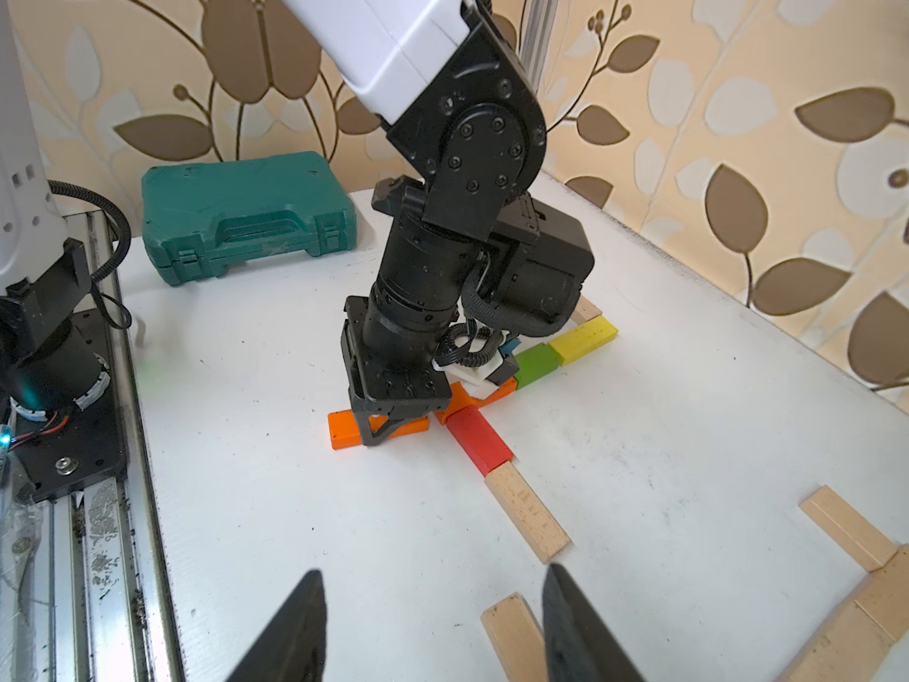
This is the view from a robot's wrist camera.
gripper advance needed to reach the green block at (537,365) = 330 mm
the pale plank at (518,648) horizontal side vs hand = right
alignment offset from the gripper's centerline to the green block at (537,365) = right 119 mm / down 114 mm
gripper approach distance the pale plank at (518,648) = 102 mm
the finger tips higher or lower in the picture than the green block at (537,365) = lower
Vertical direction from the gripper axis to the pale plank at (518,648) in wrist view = down
